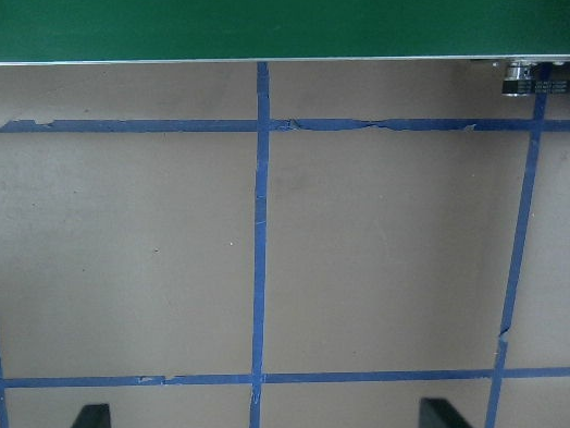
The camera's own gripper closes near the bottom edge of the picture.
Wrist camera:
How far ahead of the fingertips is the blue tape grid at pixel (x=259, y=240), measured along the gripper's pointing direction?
~29.6 centimeters
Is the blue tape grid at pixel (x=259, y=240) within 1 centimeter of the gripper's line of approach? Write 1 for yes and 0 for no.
0
